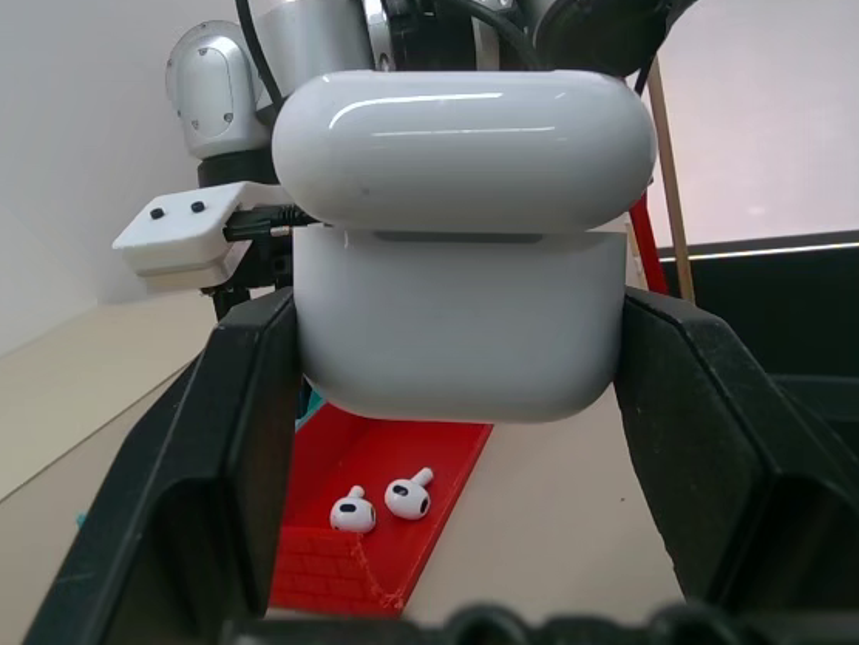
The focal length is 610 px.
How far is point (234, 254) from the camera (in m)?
0.220
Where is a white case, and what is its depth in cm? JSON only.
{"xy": [448, 211], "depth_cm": 7.9}
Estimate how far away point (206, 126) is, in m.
0.275
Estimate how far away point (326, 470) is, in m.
0.287
